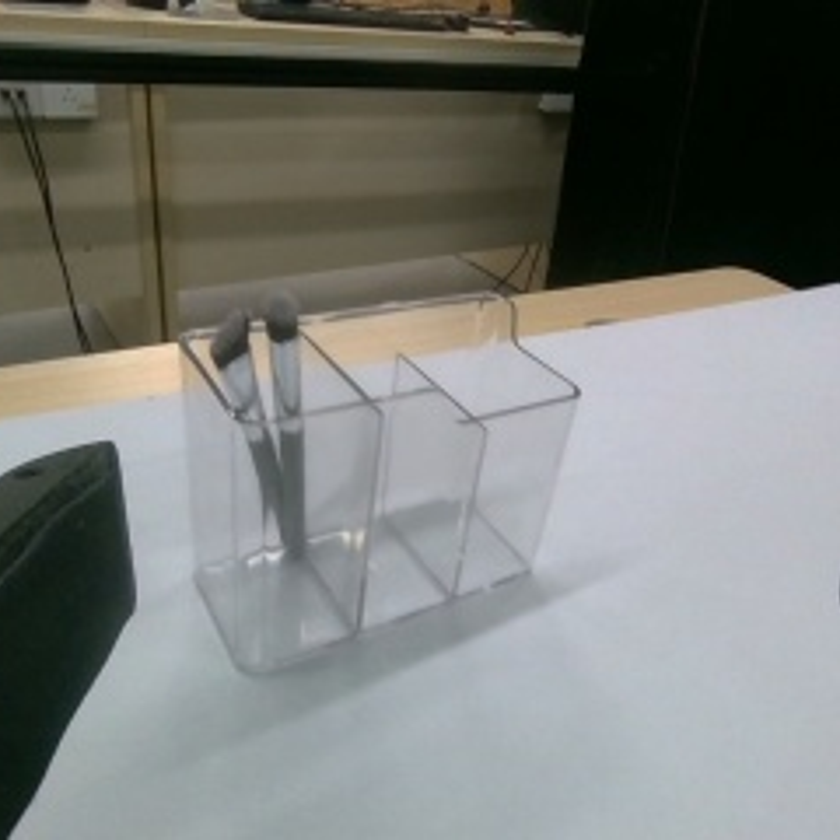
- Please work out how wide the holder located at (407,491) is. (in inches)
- About 5.2 in
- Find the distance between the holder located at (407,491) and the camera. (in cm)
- About 24.5 cm
